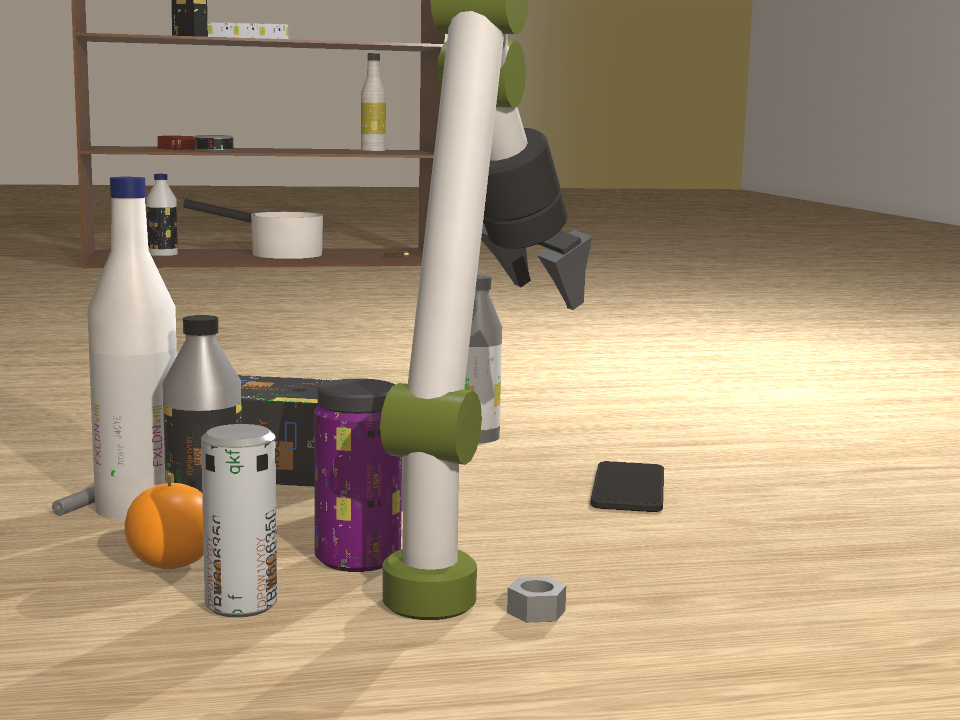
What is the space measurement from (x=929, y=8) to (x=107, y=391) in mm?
4042

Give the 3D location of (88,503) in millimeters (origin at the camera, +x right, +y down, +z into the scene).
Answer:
(-360, 132, 1177)

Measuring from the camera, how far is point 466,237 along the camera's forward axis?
0.93 m

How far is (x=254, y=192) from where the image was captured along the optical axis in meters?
5.16

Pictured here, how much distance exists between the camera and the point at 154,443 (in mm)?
1139

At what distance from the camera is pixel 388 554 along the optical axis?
40.68 inches

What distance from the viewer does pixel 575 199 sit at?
202.88 inches

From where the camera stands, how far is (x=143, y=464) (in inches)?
44.75

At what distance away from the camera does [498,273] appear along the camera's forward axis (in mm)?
2859

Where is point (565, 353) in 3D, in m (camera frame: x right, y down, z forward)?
(0.130, -0.010, 1.954)

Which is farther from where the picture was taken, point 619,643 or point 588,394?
point 588,394

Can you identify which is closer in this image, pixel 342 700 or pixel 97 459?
pixel 342 700

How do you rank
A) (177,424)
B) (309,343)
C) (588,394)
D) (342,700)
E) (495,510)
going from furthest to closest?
(309,343), (588,394), (495,510), (177,424), (342,700)

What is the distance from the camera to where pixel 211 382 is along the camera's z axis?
109.0 centimetres

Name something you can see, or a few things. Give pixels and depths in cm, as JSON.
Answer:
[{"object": "battery", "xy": [74, 501], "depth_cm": 116.0}, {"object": "can", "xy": [239, 519], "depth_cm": 91.6}]

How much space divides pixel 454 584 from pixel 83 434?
0.66m

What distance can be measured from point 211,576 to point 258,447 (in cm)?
10.4

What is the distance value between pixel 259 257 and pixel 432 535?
7.077ft
